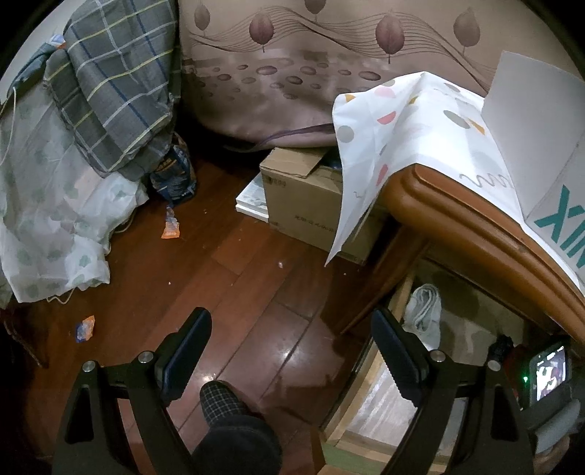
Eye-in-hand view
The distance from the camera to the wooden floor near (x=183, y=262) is six hundred thirty-two millimetres.
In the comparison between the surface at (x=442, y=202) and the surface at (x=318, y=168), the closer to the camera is the surface at (x=442, y=202).
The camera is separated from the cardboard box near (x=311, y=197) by four hundred eighty-six millimetres.
